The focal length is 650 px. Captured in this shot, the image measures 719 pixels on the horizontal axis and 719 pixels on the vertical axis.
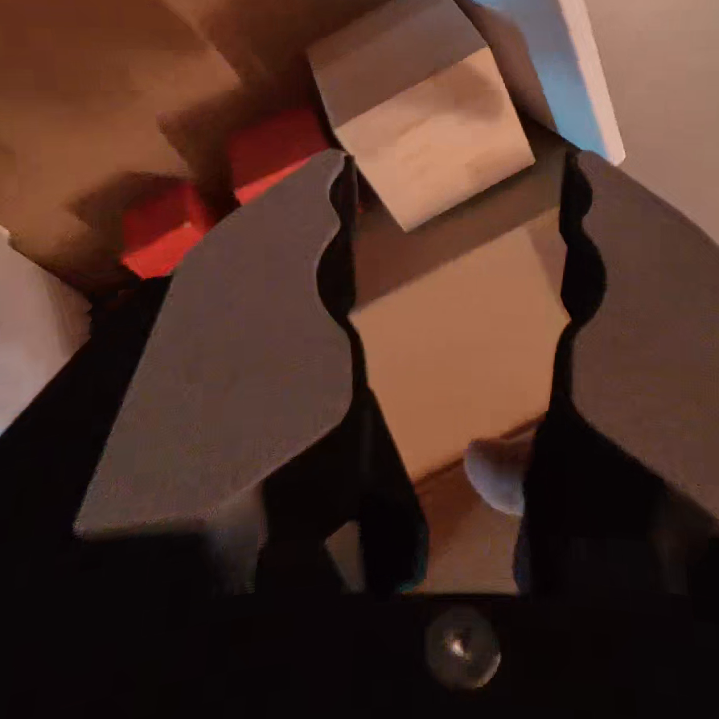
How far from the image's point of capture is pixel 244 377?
0.08 meters

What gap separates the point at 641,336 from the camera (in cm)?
8.0

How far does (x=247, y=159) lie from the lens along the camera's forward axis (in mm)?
165

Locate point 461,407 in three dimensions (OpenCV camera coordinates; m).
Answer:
(0.035, 0.014, 0.216)

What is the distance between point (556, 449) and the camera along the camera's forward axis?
0.266ft

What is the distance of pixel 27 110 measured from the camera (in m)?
0.16

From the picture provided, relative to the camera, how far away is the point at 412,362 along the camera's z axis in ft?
0.62

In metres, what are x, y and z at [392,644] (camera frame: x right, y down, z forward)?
(0.003, 0.021, 0.057)

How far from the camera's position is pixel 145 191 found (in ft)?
0.60

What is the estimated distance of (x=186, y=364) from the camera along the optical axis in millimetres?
85

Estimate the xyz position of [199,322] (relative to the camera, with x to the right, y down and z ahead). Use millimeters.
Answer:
(-20, -6, 90)

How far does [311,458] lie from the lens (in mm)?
75
